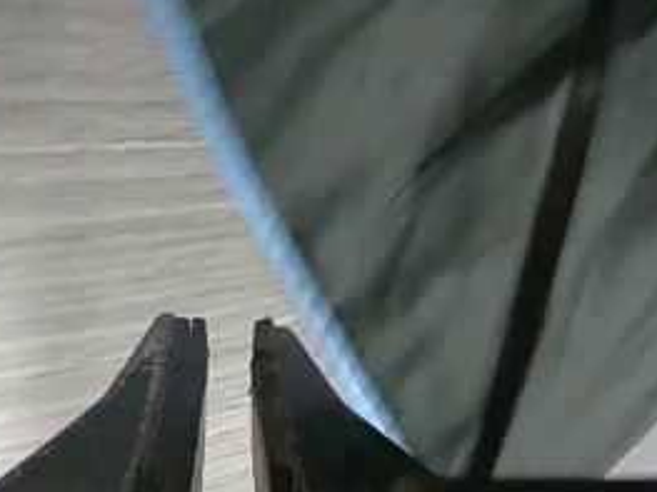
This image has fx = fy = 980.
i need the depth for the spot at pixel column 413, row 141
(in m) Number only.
0.302

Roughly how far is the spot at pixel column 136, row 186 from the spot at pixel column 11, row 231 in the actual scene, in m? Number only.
0.035

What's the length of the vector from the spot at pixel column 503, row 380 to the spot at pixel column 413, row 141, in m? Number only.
0.096

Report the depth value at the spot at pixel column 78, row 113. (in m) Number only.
0.227

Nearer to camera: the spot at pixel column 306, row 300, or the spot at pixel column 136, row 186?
spot at pixel column 136, row 186

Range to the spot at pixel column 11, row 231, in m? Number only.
0.220

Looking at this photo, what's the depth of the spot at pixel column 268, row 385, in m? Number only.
0.113

